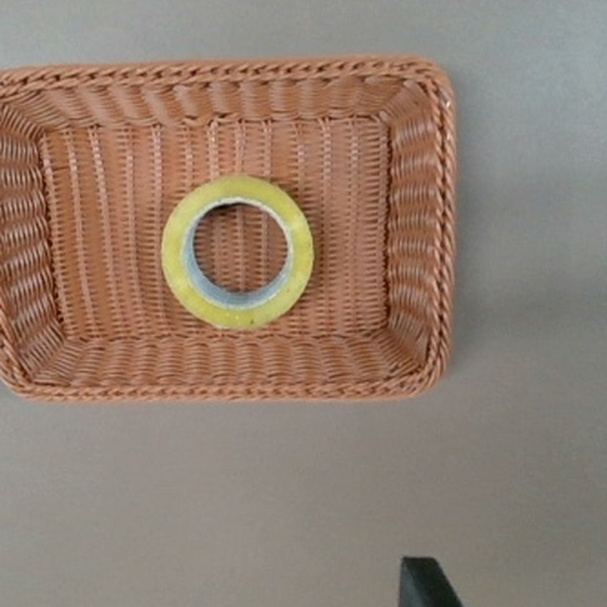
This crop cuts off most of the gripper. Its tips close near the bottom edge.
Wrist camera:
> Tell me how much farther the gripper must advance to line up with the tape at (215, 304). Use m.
0.373 m more.
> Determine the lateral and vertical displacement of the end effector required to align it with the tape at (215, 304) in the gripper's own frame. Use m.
It's 0.008 m to the left and 0.049 m up in the gripper's frame.
